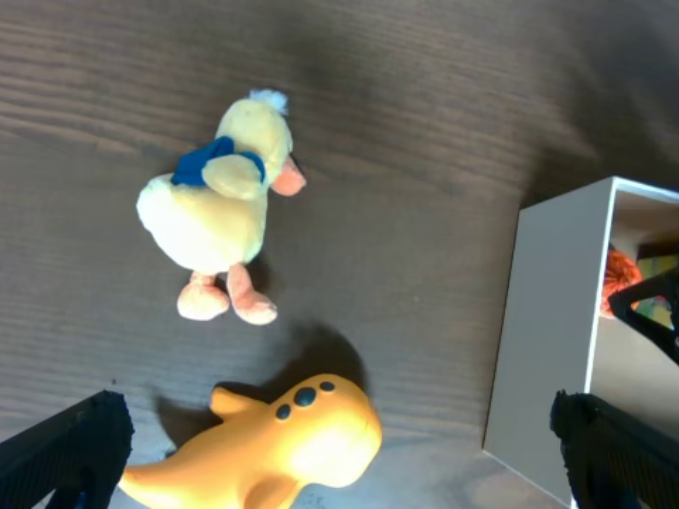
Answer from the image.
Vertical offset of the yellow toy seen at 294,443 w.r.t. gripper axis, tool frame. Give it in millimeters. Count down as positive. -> 136
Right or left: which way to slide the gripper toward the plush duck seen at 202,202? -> left
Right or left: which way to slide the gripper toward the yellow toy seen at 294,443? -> left
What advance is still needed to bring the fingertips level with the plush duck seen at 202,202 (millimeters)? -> 179
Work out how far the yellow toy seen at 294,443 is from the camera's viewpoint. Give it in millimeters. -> 258
